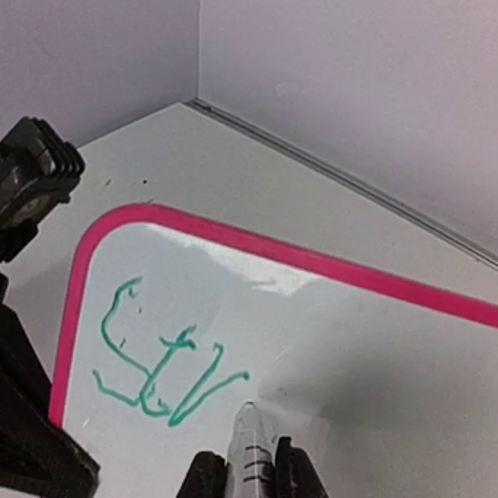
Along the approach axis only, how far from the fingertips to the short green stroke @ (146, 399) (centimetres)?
5.4 cm

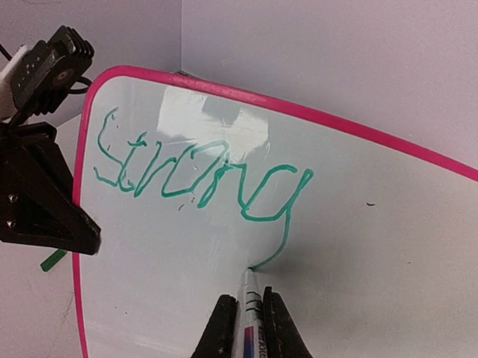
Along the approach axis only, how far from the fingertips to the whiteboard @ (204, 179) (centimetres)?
6.4 cm

